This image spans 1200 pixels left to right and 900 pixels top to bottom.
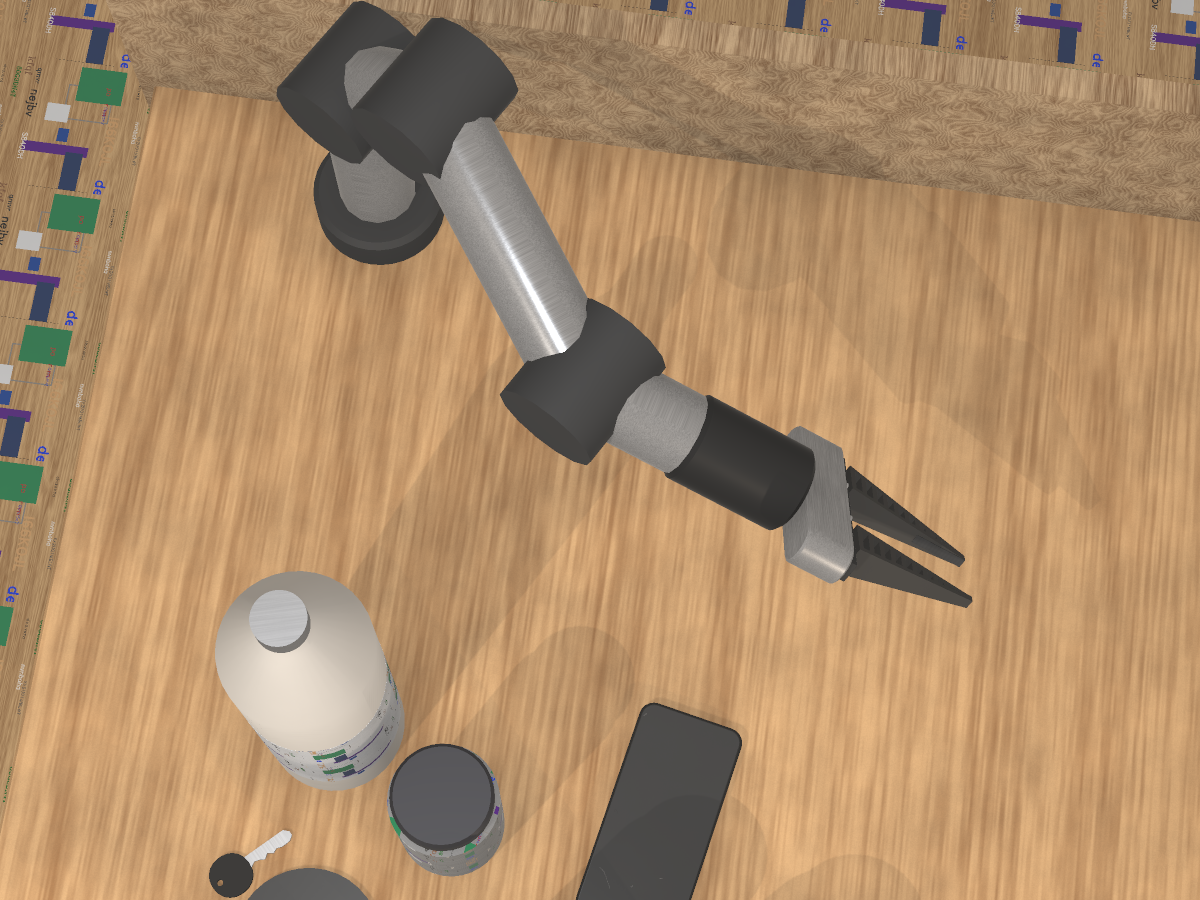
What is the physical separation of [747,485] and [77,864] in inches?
19.40

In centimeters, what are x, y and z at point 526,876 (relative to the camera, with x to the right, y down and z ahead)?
(-4.6, 27.0, 146.2)

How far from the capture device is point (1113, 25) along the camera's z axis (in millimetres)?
2546

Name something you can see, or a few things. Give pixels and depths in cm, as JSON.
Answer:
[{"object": "jar", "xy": [446, 809], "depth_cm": 134.4}]

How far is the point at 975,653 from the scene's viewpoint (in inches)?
59.34

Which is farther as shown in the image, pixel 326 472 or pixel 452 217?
pixel 326 472

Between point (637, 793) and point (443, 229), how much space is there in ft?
1.342

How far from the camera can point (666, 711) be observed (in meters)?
1.485

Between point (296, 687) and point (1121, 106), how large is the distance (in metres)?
0.633

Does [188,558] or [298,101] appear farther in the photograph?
[188,558]

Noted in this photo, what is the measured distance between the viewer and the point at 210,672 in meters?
1.497

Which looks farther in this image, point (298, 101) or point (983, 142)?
point (983, 142)

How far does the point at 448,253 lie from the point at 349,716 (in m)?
0.416

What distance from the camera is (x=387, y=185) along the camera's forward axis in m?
1.496

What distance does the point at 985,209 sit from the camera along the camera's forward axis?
1596 mm

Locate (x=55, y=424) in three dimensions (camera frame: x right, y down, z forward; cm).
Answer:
(-56.5, -2.6, 240.0)

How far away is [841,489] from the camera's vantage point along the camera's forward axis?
4.570 feet

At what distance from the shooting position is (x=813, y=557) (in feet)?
4.390
